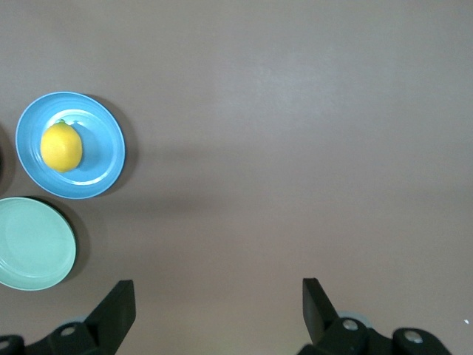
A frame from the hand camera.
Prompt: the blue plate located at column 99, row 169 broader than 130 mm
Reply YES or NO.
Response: YES

